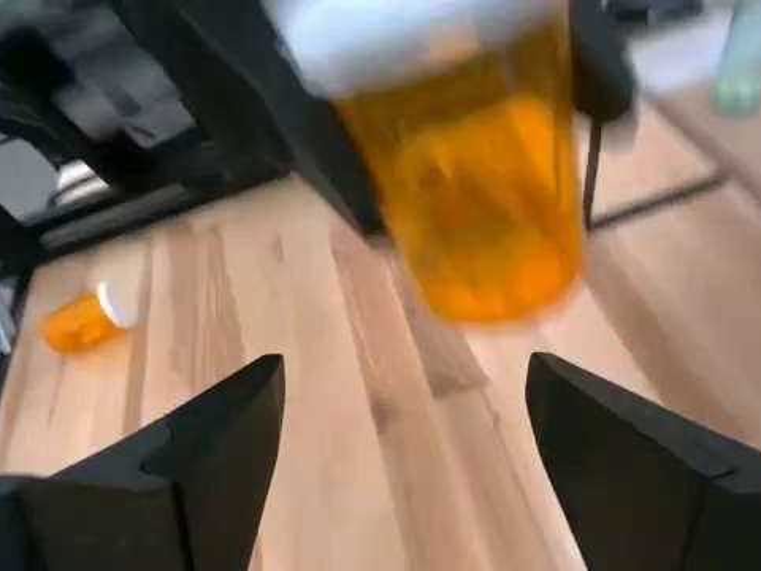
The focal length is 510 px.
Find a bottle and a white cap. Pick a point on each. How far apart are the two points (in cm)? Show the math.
Bottle: at (439, 73), depth ≈ 7.6 cm
White cap: at (119, 303), depth ≈ 45.9 cm
Difference across the image ≈ 23.2 cm
Depth difference = 45.9 - 7.6 = 38.3 cm
Distance = sqrt(difference across the image^2 + depth difference^2) = sqrt(23.2^2 + 38.3^2) = 44.8 cm
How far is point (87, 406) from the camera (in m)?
0.421
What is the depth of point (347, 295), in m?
0.422
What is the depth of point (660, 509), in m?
0.066
